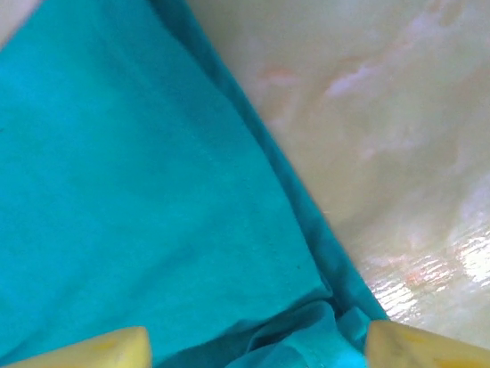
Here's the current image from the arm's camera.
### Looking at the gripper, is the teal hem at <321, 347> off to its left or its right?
Right.

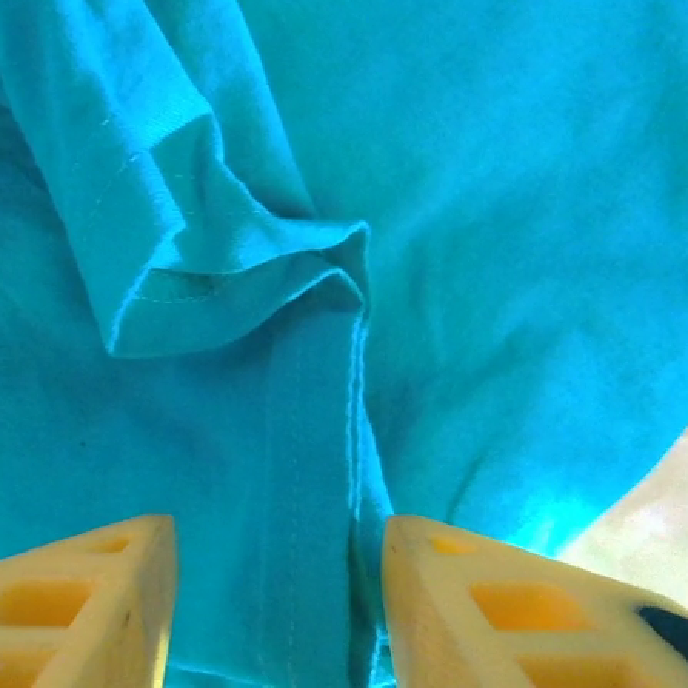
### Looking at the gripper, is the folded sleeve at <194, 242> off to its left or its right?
Left.

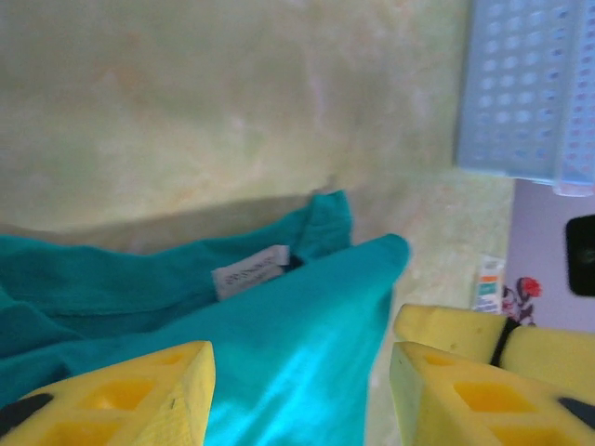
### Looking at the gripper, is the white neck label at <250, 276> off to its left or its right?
Left.

